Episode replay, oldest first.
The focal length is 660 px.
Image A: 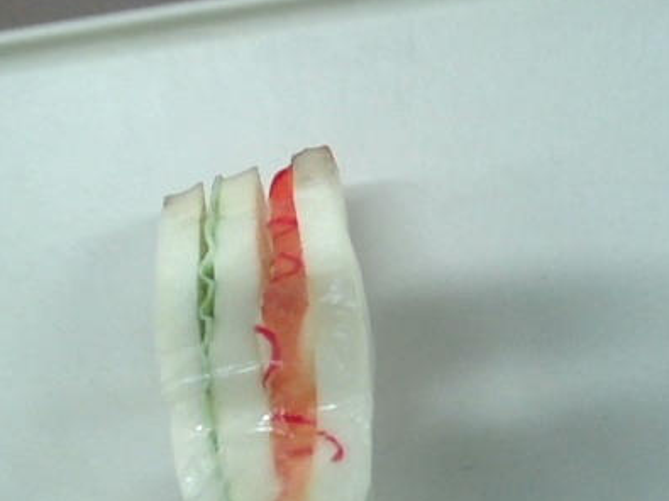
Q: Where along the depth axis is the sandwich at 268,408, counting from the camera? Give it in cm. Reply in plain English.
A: About 12.7 cm.
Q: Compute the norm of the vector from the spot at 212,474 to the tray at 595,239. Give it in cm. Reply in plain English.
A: approx 17.0 cm
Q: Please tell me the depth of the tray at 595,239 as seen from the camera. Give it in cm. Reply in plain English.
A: Roughly 23.6 cm from the viewpoint.
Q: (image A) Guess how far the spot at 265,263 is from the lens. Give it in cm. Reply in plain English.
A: Its depth is about 14.5 cm.
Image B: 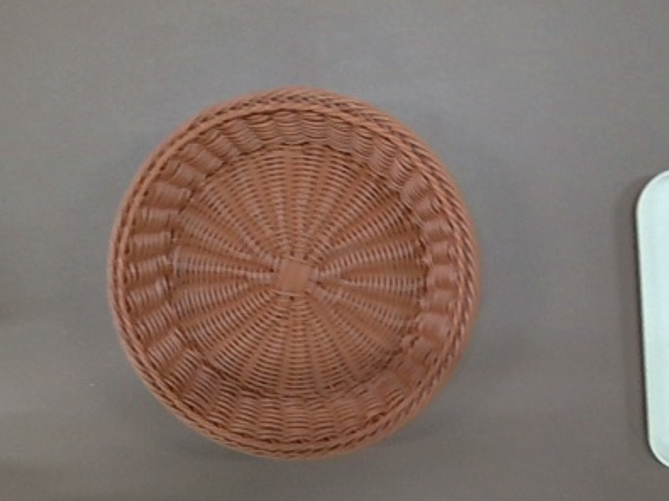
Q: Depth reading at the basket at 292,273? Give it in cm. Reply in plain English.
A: Approximately 55.6 cm.
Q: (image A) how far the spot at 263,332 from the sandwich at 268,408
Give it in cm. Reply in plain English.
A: My estimate is 1.6 cm.
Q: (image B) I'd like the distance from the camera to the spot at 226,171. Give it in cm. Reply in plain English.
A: The depth is 55.5 cm.
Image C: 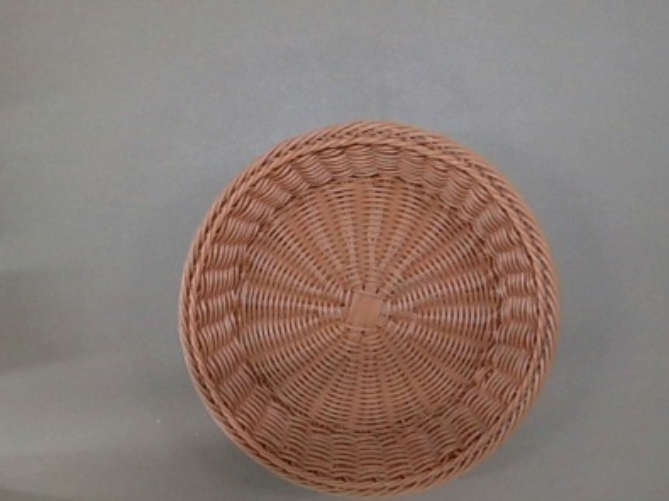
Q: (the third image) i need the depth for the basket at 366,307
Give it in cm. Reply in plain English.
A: It's about 54.5 cm away.
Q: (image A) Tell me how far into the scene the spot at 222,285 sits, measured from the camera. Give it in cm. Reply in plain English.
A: Its depth is about 14.1 cm.
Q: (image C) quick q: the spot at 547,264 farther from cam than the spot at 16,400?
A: No.
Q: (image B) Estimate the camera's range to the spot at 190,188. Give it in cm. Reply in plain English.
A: 55.1 cm from the camera.
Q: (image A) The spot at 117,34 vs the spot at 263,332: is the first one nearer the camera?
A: No.
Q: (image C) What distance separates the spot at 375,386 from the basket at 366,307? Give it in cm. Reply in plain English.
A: I'd say 6.9 cm.
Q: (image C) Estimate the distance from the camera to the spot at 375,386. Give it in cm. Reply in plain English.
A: Looks like 54.9 cm.
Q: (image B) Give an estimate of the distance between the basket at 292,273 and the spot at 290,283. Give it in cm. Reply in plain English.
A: About 0.9 cm.
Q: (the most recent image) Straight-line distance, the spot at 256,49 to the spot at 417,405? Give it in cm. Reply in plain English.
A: Estimated: 32.4 cm.
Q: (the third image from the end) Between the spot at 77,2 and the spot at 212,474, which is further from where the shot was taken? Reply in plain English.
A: The spot at 77,2, I'd say.
